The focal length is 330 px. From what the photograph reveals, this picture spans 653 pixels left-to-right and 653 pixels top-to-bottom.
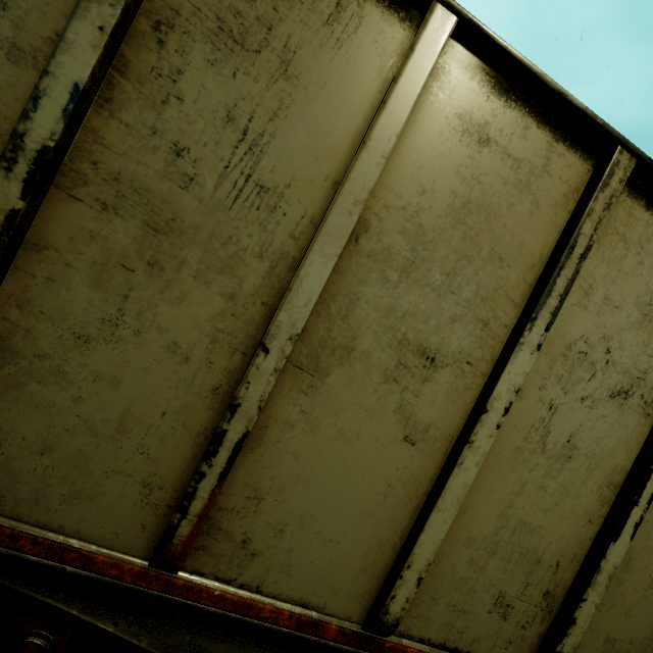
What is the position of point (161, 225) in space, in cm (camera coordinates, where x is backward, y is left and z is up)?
(-139, 70, 43)

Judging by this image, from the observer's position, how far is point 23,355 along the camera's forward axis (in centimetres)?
135

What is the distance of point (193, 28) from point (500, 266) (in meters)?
1.75

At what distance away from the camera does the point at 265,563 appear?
1617 mm

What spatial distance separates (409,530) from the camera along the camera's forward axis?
174cm

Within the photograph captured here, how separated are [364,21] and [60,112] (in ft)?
4.31

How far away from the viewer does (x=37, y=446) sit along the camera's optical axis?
4.55 ft

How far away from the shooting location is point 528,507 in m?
1.86

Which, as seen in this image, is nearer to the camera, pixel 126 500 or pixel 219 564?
pixel 126 500

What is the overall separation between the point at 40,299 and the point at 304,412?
3.98 ft

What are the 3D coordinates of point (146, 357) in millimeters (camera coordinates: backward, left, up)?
(-1430, 789, -136)

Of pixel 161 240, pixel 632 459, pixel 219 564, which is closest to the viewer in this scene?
pixel 161 240

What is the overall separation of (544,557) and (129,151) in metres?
3.00

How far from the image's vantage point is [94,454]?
56.3 inches

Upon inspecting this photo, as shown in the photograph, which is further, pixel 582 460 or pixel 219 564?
pixel 582 460

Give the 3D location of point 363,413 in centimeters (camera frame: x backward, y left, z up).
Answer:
(-163, -19, -44)

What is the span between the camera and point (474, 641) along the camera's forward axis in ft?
6.19

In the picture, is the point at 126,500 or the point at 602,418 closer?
the point at 126,500

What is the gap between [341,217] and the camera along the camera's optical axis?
4.73ft

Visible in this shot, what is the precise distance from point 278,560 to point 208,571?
33 cm

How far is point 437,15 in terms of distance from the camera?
1.43 metres

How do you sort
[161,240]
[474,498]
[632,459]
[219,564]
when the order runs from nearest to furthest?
[161,240]
[219,564]
[474,498]
[632,459]

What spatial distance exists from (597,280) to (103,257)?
8.08 ft
